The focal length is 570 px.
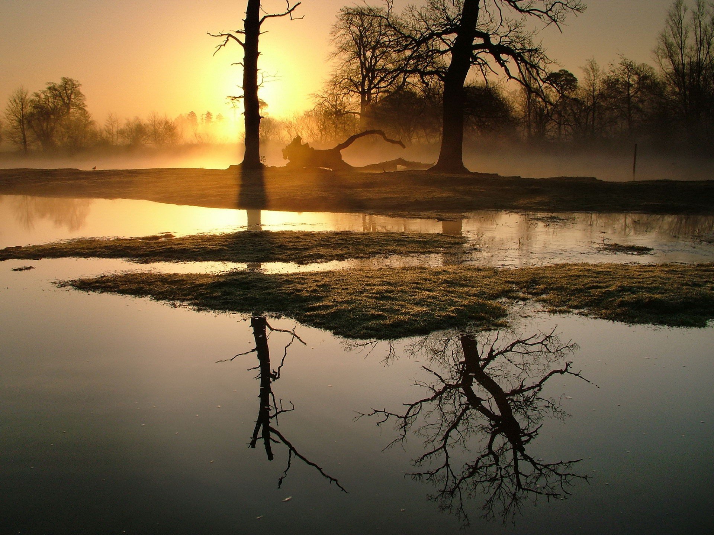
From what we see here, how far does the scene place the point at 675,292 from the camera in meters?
5.69

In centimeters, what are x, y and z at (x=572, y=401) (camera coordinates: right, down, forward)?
(135, 84, 358)

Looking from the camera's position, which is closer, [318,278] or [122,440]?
[122,440]

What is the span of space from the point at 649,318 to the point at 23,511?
4.94 m

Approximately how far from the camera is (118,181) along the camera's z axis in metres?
23.2

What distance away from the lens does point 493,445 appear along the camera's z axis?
10.2ft

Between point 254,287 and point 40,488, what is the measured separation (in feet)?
12.4

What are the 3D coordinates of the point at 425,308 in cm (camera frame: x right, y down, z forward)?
(64, 39, 534)

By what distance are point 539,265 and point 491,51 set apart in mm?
16936

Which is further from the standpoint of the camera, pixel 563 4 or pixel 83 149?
pixel 83 149

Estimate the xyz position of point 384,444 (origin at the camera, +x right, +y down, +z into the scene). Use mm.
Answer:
(149, 967, 3109)

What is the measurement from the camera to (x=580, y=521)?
8.14 ft

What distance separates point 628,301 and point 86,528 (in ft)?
16.3

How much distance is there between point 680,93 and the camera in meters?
41.6

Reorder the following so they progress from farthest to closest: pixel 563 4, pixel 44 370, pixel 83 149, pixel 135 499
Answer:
pixel 83 149, pixel 563 4, pixel 44 370, pixel 135 499

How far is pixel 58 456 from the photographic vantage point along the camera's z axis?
3.01 meters

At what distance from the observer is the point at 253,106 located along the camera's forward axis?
2489 cm

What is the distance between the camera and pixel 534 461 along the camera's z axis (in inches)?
116

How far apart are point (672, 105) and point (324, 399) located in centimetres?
4663

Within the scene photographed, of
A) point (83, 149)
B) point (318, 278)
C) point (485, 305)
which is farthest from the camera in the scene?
point (83, 149)

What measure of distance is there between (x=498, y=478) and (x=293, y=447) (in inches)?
42.2

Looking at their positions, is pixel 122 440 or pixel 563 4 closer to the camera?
pixel 122 440

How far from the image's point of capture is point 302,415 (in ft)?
11.2
